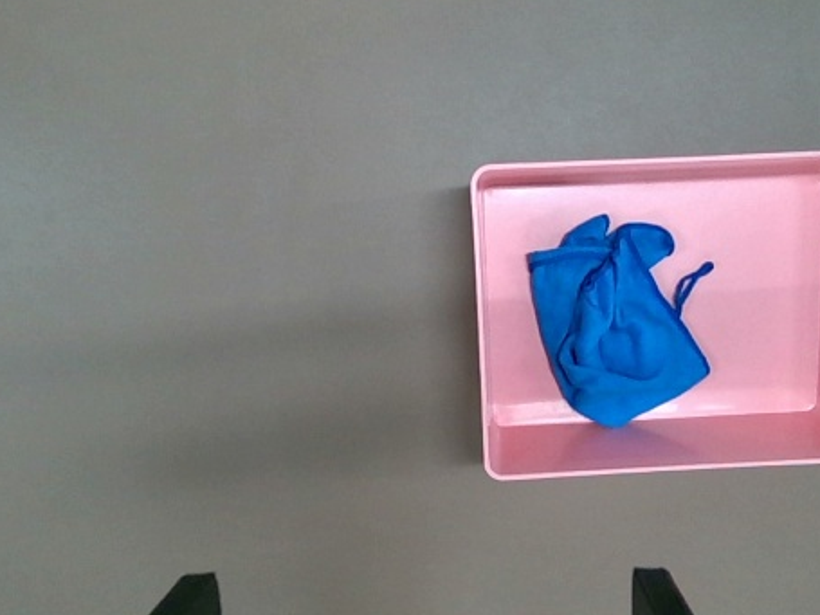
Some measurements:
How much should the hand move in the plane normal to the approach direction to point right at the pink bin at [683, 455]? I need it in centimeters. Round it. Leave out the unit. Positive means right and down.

(19, 9)

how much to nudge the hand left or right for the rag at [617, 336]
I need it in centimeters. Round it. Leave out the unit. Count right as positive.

14

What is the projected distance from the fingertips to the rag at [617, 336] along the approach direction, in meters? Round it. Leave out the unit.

0.43

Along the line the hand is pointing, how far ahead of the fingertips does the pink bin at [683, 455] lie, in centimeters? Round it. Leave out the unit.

39

